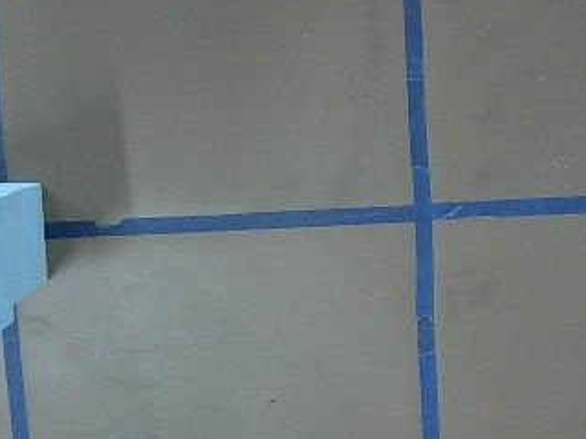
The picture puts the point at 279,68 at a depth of 19 in.
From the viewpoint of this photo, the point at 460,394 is 20 in away.
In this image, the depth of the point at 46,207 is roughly 20 in.
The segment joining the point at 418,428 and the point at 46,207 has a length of 10 in.
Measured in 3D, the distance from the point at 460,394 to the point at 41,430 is 10 in.
